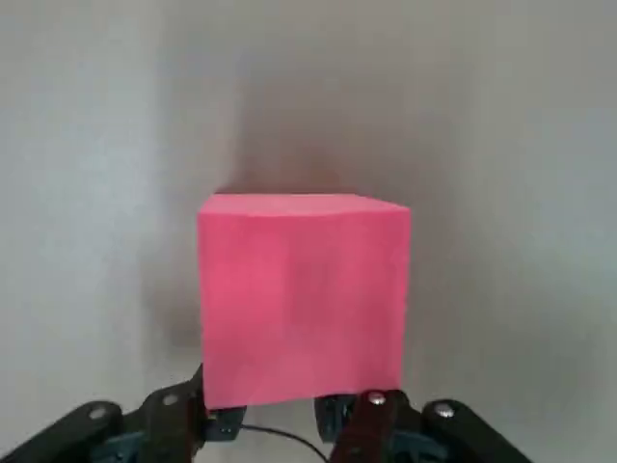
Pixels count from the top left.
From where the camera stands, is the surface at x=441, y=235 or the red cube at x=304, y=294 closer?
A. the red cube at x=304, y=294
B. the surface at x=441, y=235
A
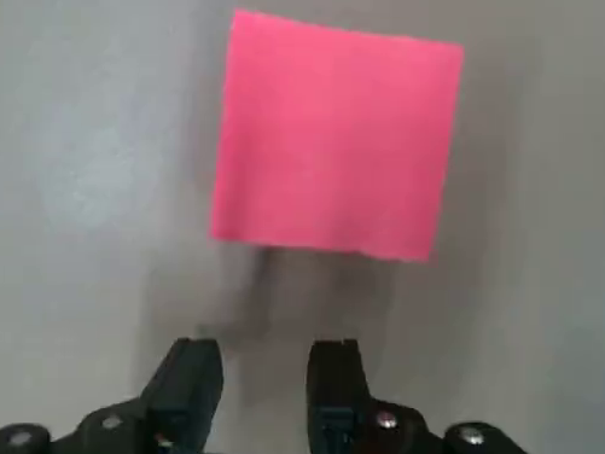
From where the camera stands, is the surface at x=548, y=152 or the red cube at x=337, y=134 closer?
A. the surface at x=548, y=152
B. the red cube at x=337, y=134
B
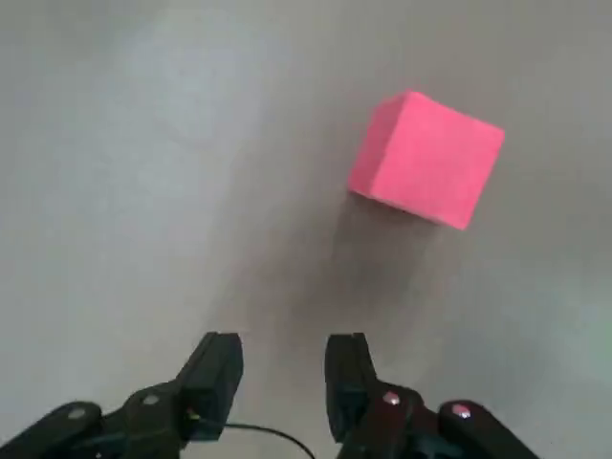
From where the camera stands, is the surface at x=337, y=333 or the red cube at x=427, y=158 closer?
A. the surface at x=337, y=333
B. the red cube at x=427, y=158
B
